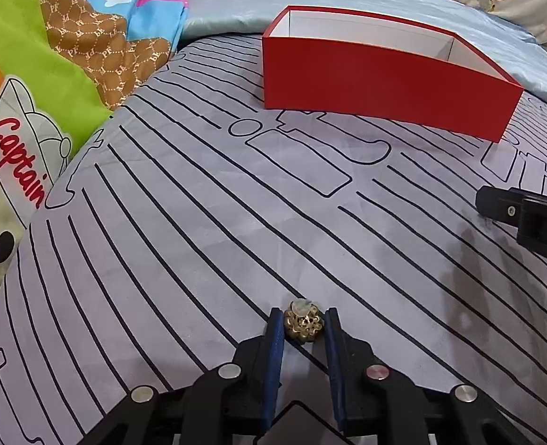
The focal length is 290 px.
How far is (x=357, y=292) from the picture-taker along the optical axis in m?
0.132

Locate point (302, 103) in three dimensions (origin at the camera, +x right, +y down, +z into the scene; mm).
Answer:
(22, -98, 225)

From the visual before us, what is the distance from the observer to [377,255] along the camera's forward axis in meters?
0.144

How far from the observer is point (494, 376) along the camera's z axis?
96 millimetres

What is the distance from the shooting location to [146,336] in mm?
121

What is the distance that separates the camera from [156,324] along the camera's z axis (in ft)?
0.410

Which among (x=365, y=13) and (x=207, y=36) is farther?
(x=207, y=36)

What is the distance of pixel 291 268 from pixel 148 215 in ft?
0.302

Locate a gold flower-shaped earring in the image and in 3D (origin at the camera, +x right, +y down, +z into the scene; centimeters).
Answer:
[302,327], at (1.2, 4.4, 11.7)

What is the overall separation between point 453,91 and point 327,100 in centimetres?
10.6

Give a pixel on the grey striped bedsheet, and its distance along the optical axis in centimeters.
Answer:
[218,236], 15.5 centimeters

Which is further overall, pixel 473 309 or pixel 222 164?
pixel 222 164

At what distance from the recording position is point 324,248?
148 mm

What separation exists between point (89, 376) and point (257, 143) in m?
0.178

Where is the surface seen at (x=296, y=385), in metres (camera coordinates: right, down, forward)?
(0.008, 0.067, 0.107)

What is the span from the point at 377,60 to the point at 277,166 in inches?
4.37

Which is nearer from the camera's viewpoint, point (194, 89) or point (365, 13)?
point (194, 89)

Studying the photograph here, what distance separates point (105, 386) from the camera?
0.104m

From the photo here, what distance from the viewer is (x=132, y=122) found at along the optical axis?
0.766 ft
